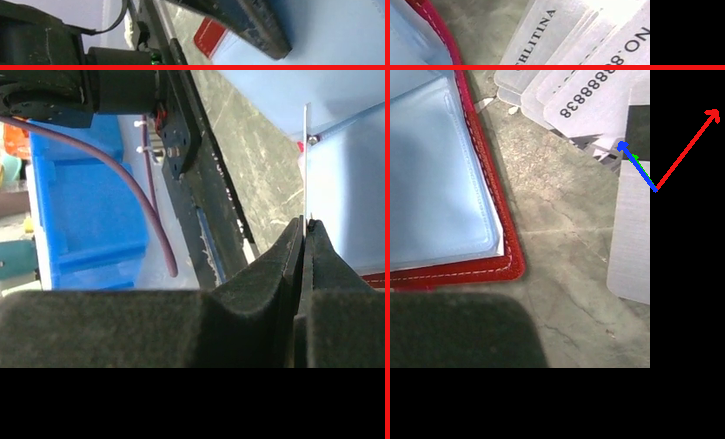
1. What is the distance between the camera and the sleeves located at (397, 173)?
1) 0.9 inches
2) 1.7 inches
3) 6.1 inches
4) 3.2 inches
3)
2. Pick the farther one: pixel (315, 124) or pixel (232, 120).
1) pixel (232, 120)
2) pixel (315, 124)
1)
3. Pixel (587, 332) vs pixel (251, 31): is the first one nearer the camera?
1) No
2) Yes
2)
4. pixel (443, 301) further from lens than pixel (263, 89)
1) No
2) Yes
1)
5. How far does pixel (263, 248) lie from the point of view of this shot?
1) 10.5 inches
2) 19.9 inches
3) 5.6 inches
1)
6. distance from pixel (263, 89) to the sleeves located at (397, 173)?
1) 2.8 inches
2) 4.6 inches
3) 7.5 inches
1)
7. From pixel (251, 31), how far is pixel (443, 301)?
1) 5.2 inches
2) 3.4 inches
1)
